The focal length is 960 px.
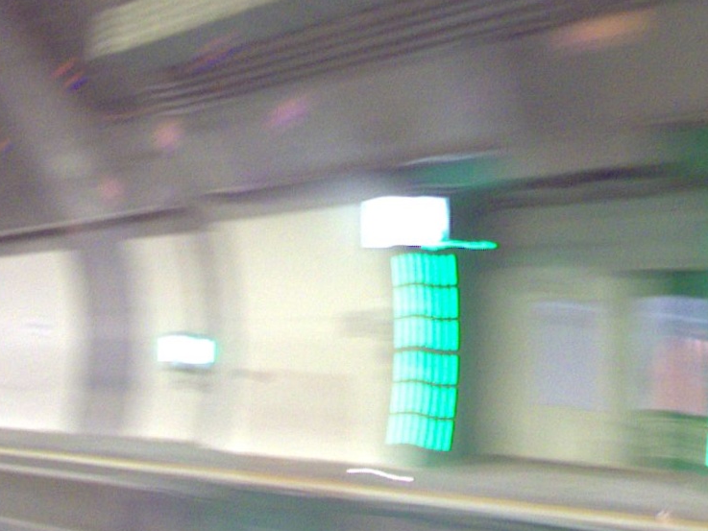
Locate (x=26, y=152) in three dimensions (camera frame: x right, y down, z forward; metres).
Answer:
(-5.08, -1.71, 14.65)

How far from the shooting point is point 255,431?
1205 centimetres

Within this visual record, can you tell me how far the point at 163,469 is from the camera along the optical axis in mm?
11179

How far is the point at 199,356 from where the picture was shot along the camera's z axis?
13.6 metres

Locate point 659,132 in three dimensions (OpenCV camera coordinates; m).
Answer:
(2.73, -1.14, 8.96)

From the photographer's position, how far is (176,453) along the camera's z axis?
39.7 ft

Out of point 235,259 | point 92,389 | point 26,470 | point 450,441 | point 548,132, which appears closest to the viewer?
point 548,132

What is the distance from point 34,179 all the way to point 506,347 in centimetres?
805

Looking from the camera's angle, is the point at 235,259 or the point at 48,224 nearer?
the point at 235,259

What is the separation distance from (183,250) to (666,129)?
7.15 meters

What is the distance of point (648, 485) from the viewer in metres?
9.03

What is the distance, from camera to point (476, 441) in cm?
1091

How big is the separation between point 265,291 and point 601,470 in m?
4.60

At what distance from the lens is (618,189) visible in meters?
10.4

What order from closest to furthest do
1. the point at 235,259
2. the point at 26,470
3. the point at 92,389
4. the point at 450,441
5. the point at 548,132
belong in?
the point at 548,132 → the point at 450,441 → the point at 26,470 → the point at 235,259 → the point at 92,389

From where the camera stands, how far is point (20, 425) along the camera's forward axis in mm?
15871

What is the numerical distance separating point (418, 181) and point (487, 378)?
7.85 feet

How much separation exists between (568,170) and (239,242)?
4547mm

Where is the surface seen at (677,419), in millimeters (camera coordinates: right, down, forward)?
(3359, 1575, 10206)

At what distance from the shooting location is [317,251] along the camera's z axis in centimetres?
1169

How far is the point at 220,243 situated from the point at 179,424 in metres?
2.80

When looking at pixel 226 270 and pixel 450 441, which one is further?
pixel 226 270

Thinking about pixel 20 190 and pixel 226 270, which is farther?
pixel 20 190
